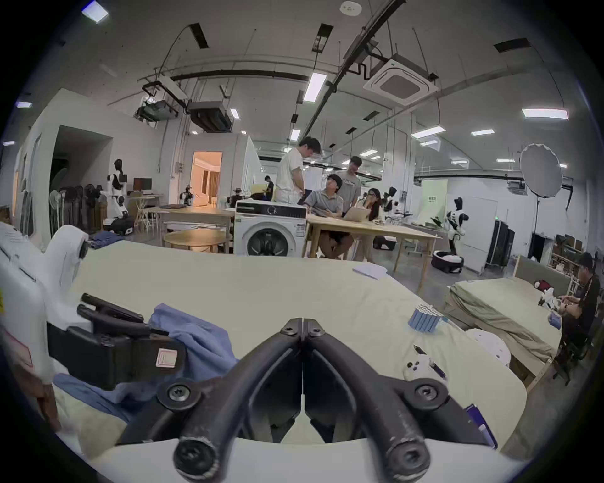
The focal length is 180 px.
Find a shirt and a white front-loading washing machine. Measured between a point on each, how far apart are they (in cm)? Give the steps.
Shirt: at (317, 200), depth ~ 230.0 cm
White front-loading washing machine: at (269, 229), depth ~ 142.8 cm
Offset across the image ~ 64.1 cm
Depth offset = 230.0 - 142.8 = 87.2 cm
Total distance = sqrt(offset across the image**2 + depth offset**2) = sqrt(64.1**2 + 87.2**2) = 108.2 cm
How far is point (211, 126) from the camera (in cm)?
456.6
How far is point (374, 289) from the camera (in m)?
0.721
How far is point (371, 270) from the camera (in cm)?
92.7
